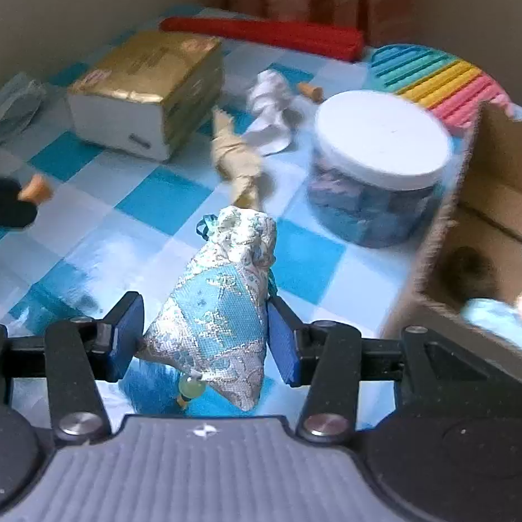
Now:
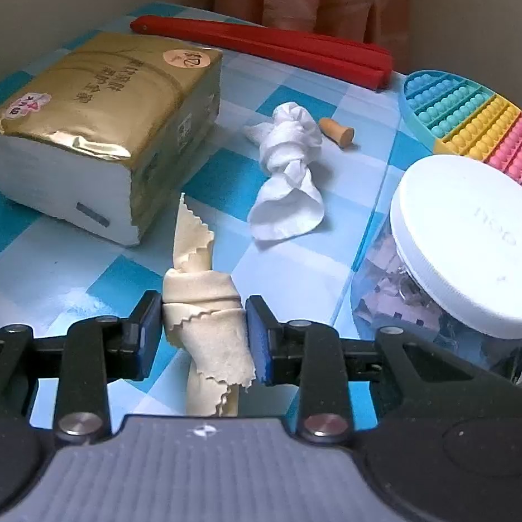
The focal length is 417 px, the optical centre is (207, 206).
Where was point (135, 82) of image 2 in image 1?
[163, 61]
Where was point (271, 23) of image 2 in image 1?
[275, 16]
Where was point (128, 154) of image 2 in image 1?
[161, 99]
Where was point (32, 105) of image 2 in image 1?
[99, 77]
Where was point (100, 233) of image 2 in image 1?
[143, 154]
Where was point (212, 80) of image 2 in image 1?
[216, 58]
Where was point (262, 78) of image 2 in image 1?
[260, 58]
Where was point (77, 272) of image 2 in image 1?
[130, 177]
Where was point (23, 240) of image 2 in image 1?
[94, 162]
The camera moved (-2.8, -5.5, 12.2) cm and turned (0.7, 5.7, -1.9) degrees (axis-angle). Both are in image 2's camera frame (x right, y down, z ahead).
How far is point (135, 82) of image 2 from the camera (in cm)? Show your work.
Match in image 1: (163, 61)
Lens distortion: too large to triangulate
Depth ≈ 21.6 cm
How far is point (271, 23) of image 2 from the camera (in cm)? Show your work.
Match in image 1: (275, 16)
Lens distortion: too large to triangulate
Depth ≈ 50.9 cm
